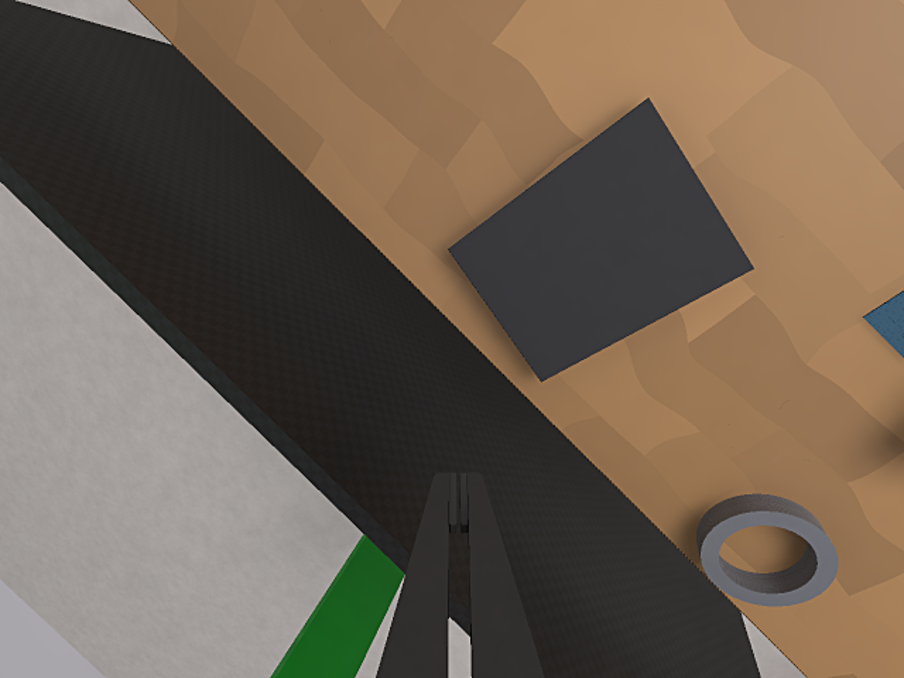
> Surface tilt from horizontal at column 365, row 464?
90°.
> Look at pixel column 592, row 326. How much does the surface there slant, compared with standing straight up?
90°.
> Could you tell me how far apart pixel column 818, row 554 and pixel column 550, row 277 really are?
0.33 metres.
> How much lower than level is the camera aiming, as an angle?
64°.
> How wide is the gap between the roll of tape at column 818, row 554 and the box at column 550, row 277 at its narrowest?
0.19 metres.
